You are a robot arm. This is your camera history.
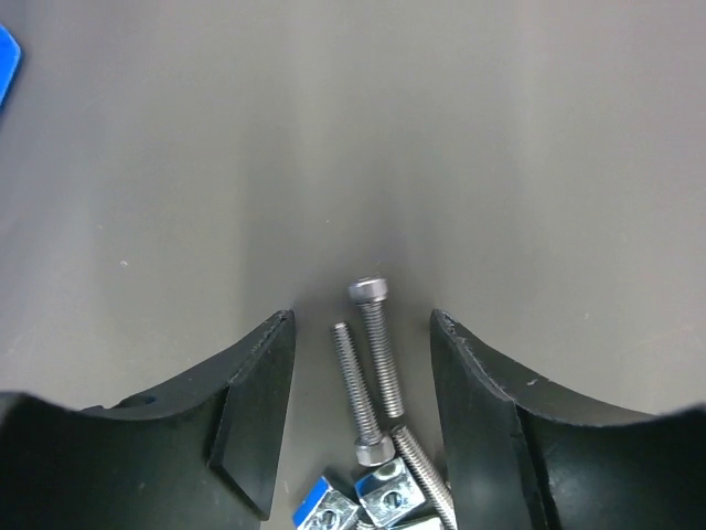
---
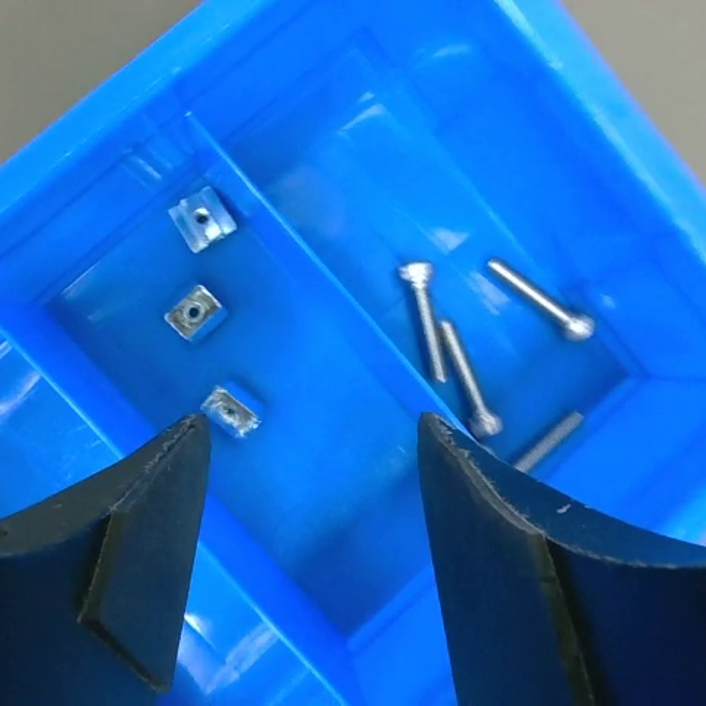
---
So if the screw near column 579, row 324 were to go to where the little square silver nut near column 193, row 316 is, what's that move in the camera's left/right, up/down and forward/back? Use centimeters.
left 15.2 centimeters, up 0.2 centimeters, back 0.7 centimeters
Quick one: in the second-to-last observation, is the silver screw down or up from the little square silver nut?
up
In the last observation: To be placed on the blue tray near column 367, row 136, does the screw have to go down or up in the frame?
up
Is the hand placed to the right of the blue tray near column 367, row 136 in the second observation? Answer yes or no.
no
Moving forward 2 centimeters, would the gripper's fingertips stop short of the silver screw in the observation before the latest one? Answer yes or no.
no
